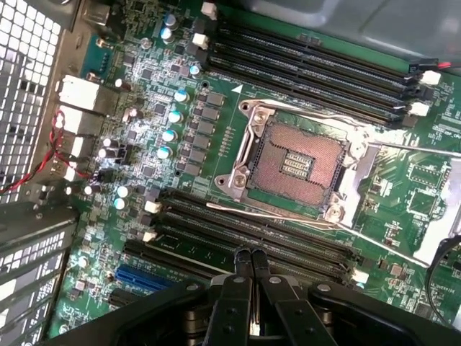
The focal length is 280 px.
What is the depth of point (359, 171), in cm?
18.7
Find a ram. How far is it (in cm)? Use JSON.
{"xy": [216, 249], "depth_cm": 20.3}
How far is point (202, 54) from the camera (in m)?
0.182
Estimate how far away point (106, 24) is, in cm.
17.9
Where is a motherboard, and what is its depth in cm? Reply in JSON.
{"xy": [155, 107], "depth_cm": 20.3}
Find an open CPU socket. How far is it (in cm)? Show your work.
Position in the image: (299, 163)
Edge pixels: (240, 146), (367, 176)
Apparent size = √((367 − 240)² + (176 − 146)²) = 130 px
Physical size ≈ 8.7 cm
Depth = focal length × physical size ÷ apparent size = 280 × 8.7 ÷ 130 = 18.7 cm
